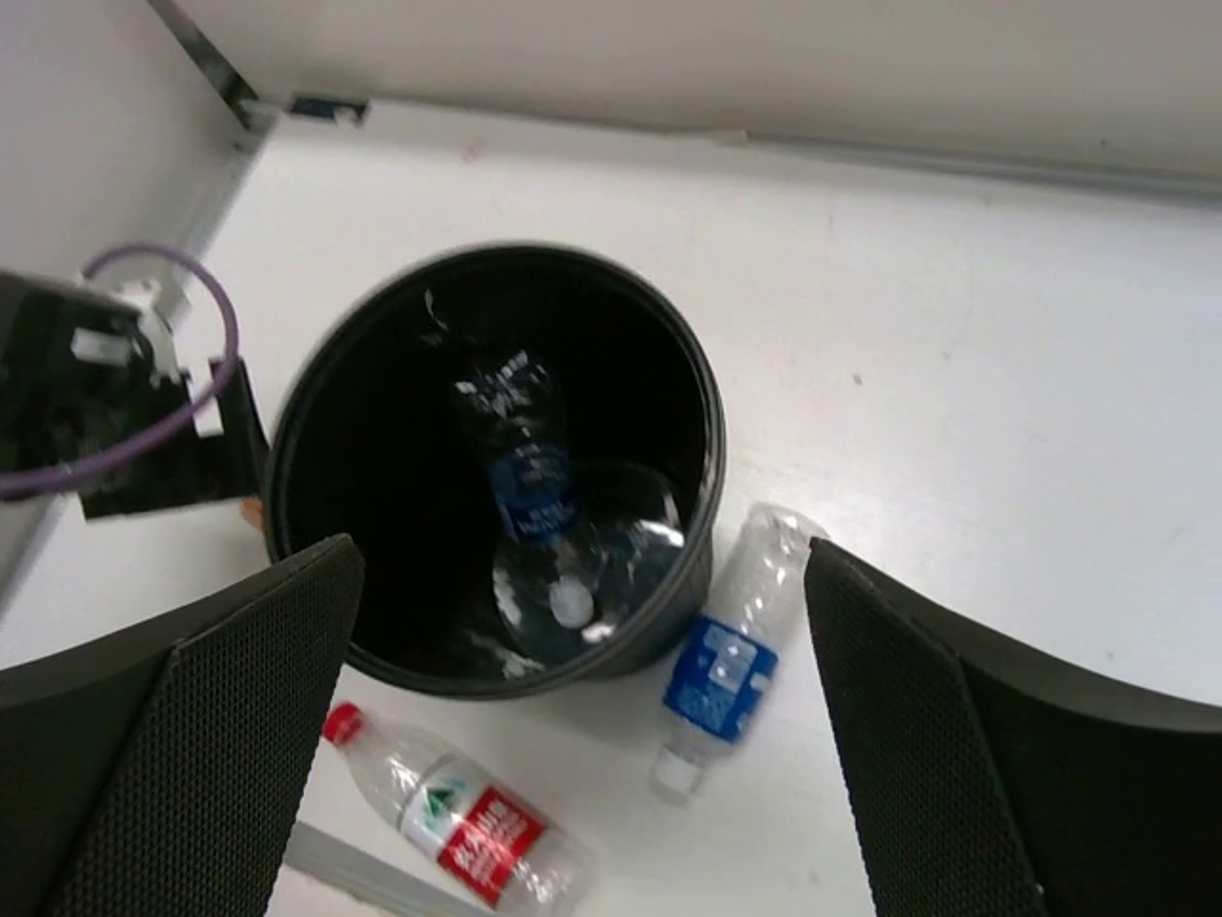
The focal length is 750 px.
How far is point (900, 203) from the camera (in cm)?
66.6
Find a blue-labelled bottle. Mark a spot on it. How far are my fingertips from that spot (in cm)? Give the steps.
Where the fingertips would meet: pixel (579, 553), depth ≈ 14.9 cm
Blue-labelled bottle: pixel (722, 677), depth ≈ 50.7 cm
Forward = object depth - fingertip depth = 50.7 - 14.9 = 35.8 cm
Right of the fingertips ≈ 8.2 cm
Down from the fingertips ≈ 12.4 cm
Straight-line distance = √(forward² + right² + down²) = √(35.8² + 8.2² + 12.4²) = 38.8 cm
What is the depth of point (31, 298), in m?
0.374
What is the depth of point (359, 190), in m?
0.808
